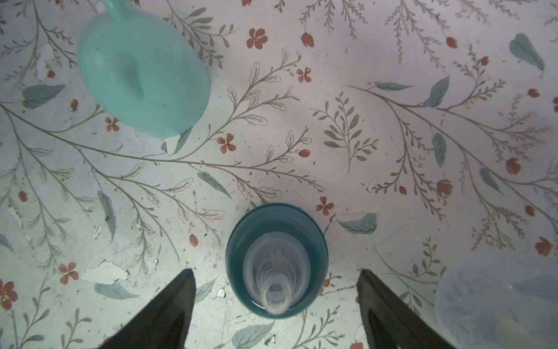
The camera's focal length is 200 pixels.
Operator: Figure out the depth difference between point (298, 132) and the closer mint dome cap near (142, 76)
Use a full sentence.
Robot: The distance from the camera to point (298, 132) exceeds that to the mint dome cap near (142, 76) by 43 millimetres.
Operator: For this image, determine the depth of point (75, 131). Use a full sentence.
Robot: Seen from the camera, point (75, 131) lies at a depth of 146 millimetres.
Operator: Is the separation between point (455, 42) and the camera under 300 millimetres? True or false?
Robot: True.
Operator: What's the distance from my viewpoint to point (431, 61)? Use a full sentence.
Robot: The estimated depth of point (431, 61) from the camera is 149 millimetres.
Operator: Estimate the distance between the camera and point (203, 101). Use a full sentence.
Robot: In camera coordinates, point (203, 101) has a depth of 139 millimetres.
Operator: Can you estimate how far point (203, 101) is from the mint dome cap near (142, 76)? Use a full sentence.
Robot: From the mint dome cap near (142, 76) to point (203, 101) it is 41 millimetres.
